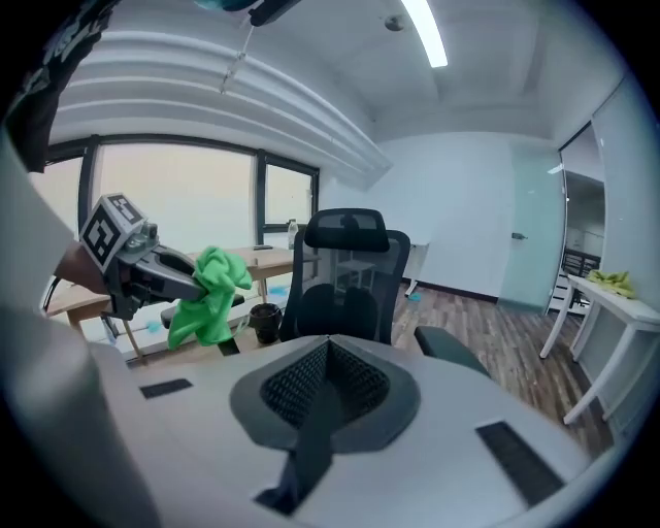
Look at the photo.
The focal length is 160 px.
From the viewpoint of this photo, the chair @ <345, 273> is 24 inches away.
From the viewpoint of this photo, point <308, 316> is 25 inches away.
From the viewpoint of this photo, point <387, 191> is 99 inches away.
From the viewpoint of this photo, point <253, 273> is 28 inches away.
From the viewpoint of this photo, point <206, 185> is 49 inches away.
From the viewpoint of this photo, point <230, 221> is 60 inches away.
